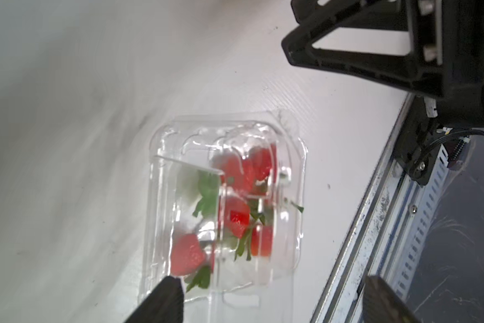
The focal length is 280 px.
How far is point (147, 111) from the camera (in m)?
0.176
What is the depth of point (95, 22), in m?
0.160
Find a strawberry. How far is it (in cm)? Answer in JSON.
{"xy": [187, 256], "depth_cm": 19.1}
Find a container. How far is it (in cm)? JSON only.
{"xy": [226, 162], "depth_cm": 20.6}
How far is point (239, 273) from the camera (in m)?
0.213
